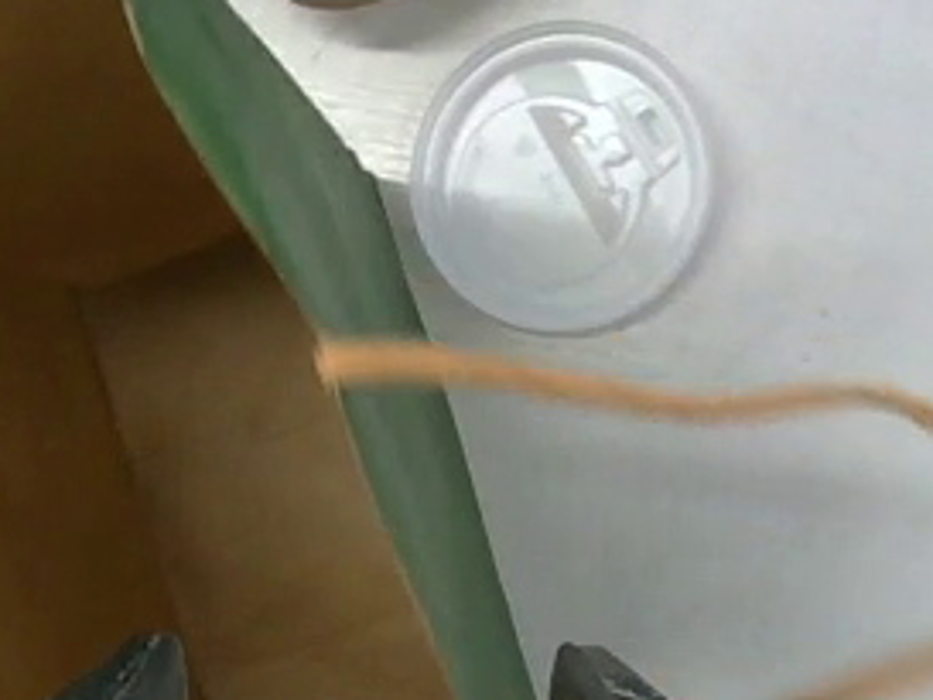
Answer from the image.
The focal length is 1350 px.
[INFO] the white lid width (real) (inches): 3.6
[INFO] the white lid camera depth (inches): 16.7
